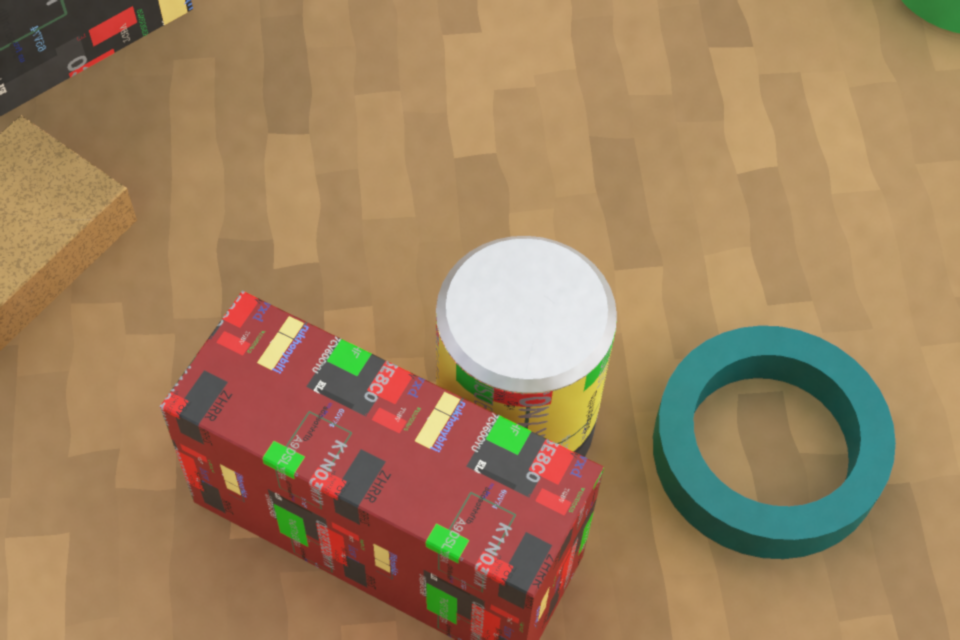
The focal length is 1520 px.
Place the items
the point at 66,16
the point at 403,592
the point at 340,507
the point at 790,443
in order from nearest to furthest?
the point at 340,507
the point at 403,592
the point at 790,443
the point at 66,16

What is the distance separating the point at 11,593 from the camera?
2.190 feet

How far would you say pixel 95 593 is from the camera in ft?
2.19

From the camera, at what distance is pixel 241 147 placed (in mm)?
789

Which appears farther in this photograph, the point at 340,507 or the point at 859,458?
the point at 859,458

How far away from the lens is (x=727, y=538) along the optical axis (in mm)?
678

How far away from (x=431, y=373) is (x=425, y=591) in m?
0.13

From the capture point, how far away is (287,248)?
759 mm

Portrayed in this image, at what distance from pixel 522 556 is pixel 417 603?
0.287 feet

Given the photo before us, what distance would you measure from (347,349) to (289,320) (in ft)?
0.09

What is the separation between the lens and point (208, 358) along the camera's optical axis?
2.017ft

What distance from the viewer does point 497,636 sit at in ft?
2.06

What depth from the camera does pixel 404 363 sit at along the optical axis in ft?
2.39

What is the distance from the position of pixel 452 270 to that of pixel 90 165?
22.0cm

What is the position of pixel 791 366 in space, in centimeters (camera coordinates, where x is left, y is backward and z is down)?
(-14.6, -71.5, 2.2)

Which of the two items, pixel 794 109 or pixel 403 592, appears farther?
pixel 794 109

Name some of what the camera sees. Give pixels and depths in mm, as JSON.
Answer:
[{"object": "can", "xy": [528, 336], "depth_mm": 612}, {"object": "box", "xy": [380, 475], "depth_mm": 591}]

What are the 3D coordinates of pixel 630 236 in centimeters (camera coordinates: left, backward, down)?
(-7.6, -76.8, -4.2)
